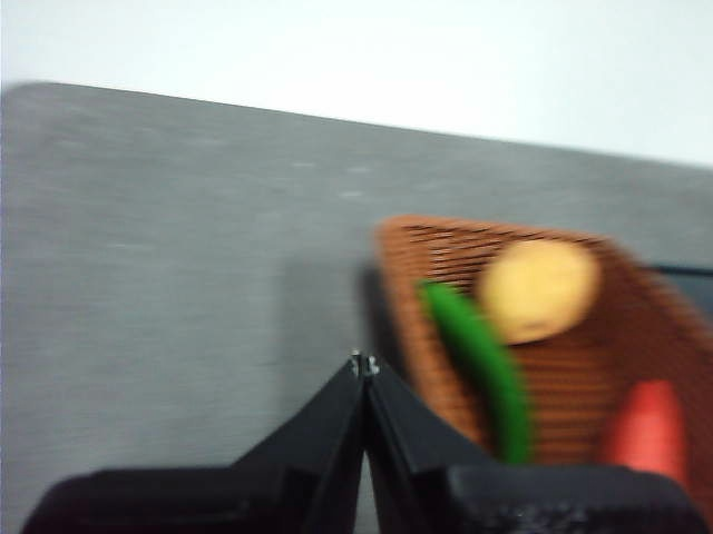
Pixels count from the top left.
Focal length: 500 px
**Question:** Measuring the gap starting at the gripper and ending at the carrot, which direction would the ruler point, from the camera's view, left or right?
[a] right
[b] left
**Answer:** [a] right

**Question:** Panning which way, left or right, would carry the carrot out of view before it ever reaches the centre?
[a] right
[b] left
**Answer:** [b] left

